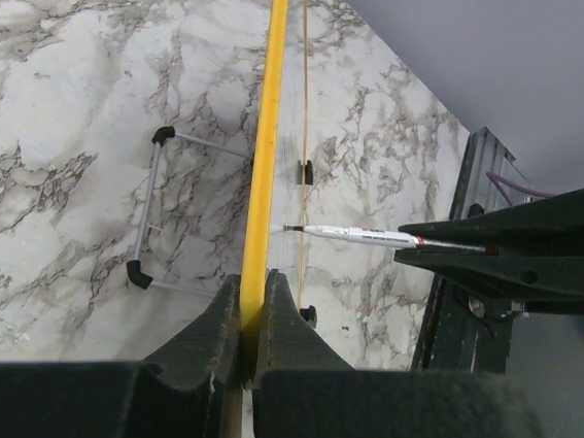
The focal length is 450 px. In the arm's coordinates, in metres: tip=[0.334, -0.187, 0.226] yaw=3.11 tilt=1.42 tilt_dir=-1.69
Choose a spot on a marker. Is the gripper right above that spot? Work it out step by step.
Marker: pixel (358, 235)
Going straight down, the gripper lands at: (107, 388)
Offset right in the image ≈ 0.110 m
Offset up in the image ≈ 0.083 m
Image right, in the arm's axes = (cos(yaw), sin(yaw)) = (cos(3.11), sin(3.11)) = (-1.000, 0.032)
Image up, in the arm's axes = (-sin(yaw), cos(yaw)) = (-0.032, -1.000)
Move = offset right × image right + offset up × image up = 0.110 × (-1.000, 0.032) + 0.083 × (-0.032, -1.000) = (-0.113, -0.079) m
Target = tip + move = (0.334, -0.187) + (-0.113, -0.079) = (0.221, -0.266) m
Length of the move = √((-0.113)² + (-0.079)²) = 0.138 m
Lined up (within 0.02 m)? 0.138 ≥ 0.02, so no
